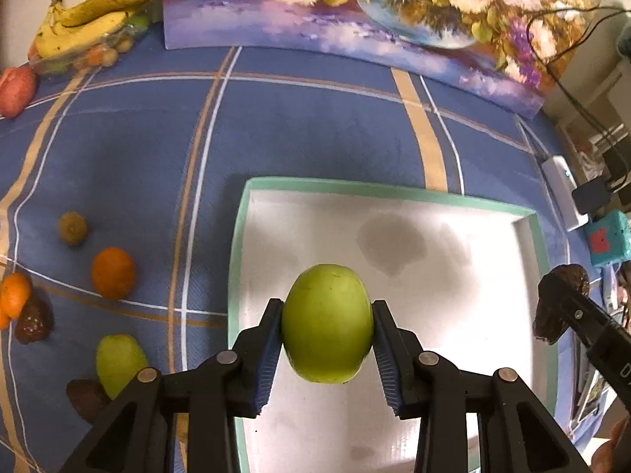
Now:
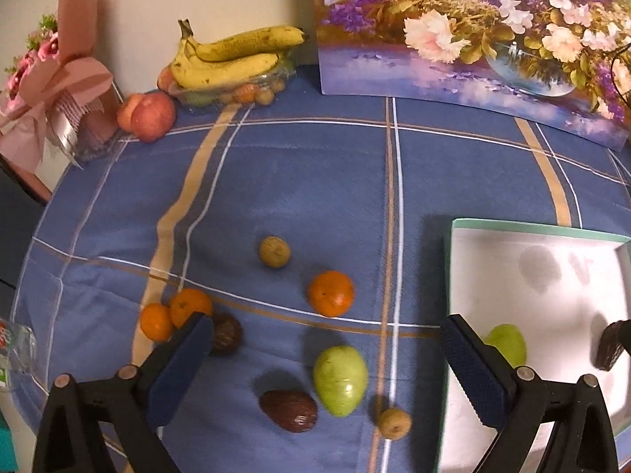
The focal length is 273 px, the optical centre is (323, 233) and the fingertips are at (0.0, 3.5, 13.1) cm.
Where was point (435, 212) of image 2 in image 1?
[245, 172]
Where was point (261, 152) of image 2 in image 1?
[87, 118]
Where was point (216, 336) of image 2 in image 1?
[23, 322]
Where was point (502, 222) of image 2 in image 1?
[330, 182]
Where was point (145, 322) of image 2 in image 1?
out of view
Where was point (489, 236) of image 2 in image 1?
[312, 200]
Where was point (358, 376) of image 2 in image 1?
[128, 369]
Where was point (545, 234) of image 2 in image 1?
[401, 199]
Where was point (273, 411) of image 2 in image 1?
[77, 403]
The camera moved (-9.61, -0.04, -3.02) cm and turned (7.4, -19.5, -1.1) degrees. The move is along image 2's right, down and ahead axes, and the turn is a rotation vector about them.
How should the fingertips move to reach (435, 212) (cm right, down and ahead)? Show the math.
Match in image 1: (245, 172)
Lens distortion: too large to triangulate
Depth ≈ 24.6 cm
Right of the camera ≈ 10.8 cm
Down from the camera ≈ -2.0 cm
From the fingertips = (right, down, depth) - fingertips = (10.8, -2.0, 24.6) - (0.0, 3.5, 13.1) = (10.8, -5.5, 11.5) cm
Is that point where the fingertips would close? no
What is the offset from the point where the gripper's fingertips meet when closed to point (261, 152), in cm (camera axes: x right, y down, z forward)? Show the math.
Match in image 1: (87, 118)
Lens distortion: too large to triangulate
Depth ≈ 30.4 cm
Right of the camera ≈ -7.2 cm
Down from the camera ≈ -9.6 cm
From the fingertips = (right, down, depth) - fingertips = (-7.2, -9.6, 30.4) - (0.0, 3.5, 13.1) = (-7.2, -13.1, 17.3) cm
Is that point where the fingertips would close? no
